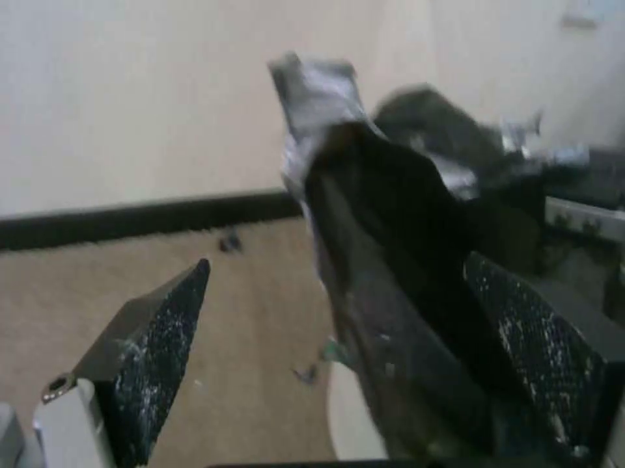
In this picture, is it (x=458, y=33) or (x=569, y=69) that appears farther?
(x=569, y=69)

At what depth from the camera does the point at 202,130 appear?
485 mm

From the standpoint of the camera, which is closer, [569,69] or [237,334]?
[237,334]

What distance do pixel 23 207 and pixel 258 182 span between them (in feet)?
1.168

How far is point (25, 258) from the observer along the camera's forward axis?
0.501 meters

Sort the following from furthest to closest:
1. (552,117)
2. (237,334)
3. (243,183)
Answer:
(552,117), (243,183), (237,334)

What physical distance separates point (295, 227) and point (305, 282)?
9.7 cm

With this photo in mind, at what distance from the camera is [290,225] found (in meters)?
0.615

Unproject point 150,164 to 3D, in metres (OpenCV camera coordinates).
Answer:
(-0.250, -0.085, 0.493)

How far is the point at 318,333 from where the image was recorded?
502 mm

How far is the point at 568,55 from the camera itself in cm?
59.6

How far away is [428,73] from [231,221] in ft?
1.306

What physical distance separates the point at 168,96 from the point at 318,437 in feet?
1.341

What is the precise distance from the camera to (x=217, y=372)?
0.445m

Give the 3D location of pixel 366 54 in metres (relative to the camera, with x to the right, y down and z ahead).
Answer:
(0.085, -0.211, 0.486)

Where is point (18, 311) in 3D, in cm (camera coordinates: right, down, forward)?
(-42.5, 8.2, 45.6)

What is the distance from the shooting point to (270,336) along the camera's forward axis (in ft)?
1.595

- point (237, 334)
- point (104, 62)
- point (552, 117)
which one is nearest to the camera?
point (104, 62)

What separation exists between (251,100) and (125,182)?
0.224 meters

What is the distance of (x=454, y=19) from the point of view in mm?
493

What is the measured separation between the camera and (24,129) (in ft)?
1.368

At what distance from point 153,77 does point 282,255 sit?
0.289 meters

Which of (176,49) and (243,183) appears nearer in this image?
(176,49)
